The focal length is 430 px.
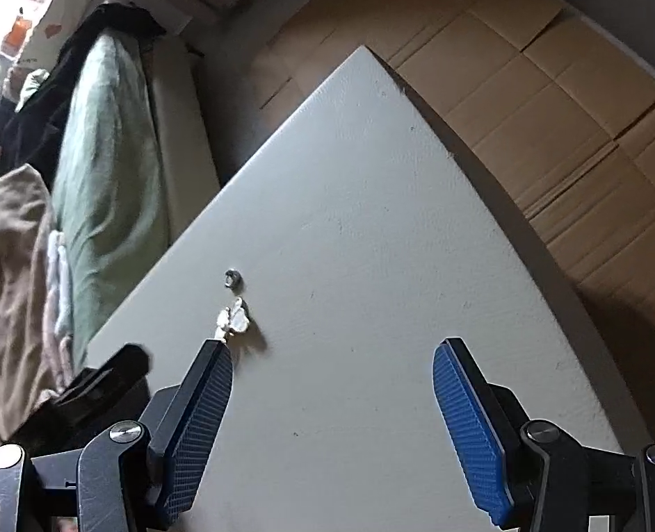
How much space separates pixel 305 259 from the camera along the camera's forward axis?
0.801ft

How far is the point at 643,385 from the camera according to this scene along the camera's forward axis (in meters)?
0.43

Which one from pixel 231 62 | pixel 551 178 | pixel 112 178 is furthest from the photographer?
pixel 231 62

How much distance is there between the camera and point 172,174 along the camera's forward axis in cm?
81.1

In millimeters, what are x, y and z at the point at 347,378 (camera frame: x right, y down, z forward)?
(10, 56, 209)

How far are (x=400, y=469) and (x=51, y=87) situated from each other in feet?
3.96

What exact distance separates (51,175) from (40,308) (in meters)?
0.45

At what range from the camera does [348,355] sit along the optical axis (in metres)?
0.21

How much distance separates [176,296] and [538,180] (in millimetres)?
528

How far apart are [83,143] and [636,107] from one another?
959 millimetres

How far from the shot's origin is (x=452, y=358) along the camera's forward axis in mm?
107

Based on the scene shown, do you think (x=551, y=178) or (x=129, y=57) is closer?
(x=551, y=178)

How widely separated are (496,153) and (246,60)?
897 millimetres

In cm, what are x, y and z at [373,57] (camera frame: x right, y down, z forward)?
(2.8, -12.8, 24.0)

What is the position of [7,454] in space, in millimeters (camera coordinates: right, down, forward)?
(-66, 41, 65)

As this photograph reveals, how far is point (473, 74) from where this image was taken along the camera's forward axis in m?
0.69

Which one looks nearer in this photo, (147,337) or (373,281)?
(373,281)

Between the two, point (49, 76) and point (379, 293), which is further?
point (49, 76)

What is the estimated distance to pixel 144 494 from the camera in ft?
0.22

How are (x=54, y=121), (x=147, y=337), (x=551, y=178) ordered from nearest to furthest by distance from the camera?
(x=147, y=337) < (x=551, y=178) < (x=54, y=121)

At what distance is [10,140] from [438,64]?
46.10 inches

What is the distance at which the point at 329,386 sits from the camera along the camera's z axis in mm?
215

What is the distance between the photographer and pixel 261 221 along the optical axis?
0.28 m
